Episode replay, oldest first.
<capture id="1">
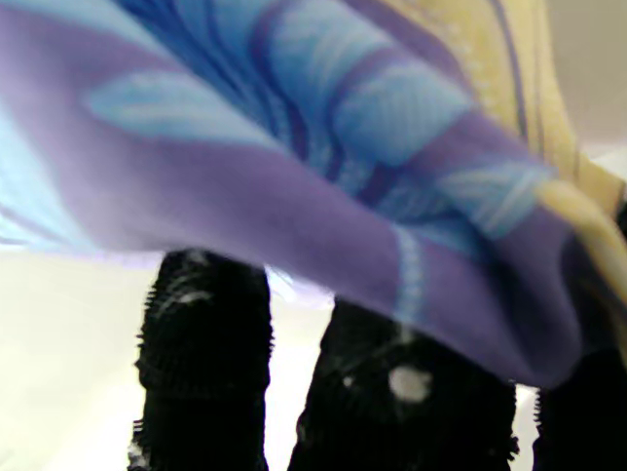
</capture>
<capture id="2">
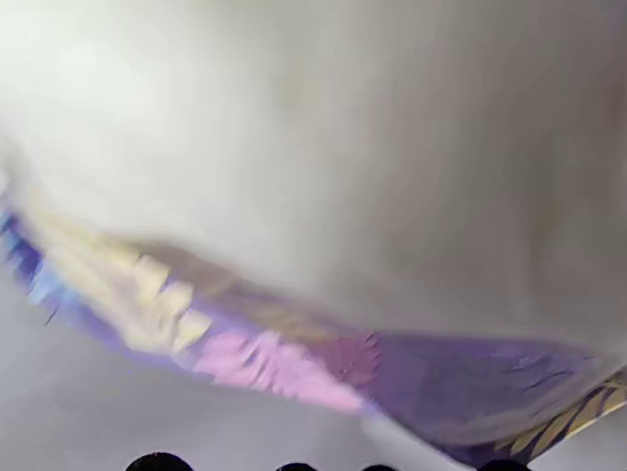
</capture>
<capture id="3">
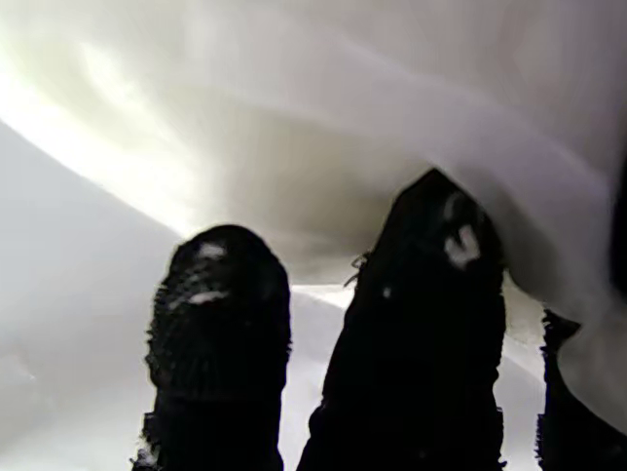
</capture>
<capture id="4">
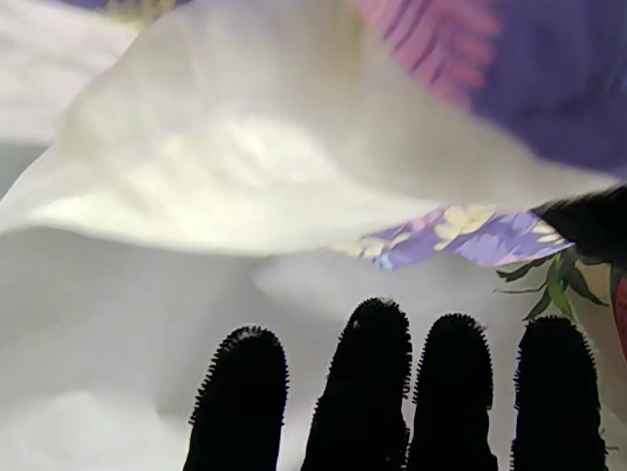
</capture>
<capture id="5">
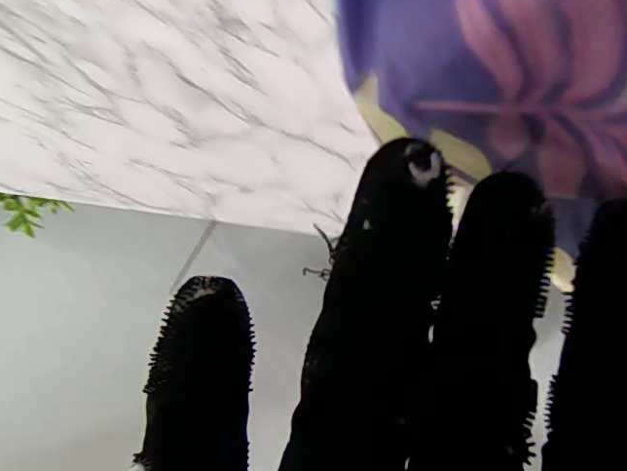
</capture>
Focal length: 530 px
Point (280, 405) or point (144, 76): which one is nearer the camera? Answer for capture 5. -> point (144, 76)
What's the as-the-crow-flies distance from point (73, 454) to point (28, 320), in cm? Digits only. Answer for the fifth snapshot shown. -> 13.5
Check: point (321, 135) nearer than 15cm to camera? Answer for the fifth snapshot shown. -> no
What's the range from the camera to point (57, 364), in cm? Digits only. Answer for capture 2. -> 55.7
